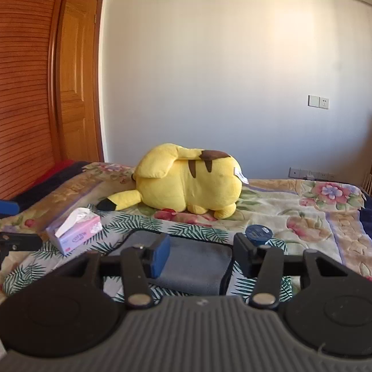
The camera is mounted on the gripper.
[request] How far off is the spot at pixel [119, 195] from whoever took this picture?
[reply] 28.9 inches
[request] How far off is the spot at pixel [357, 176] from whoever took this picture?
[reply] 53.5 inches
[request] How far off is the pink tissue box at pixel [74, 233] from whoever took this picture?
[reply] 20.3 inches
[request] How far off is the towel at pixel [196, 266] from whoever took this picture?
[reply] 18.4 inches
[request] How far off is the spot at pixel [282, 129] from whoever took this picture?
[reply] 57.7 inches
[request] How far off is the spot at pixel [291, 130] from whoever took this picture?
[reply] 56.8 inches
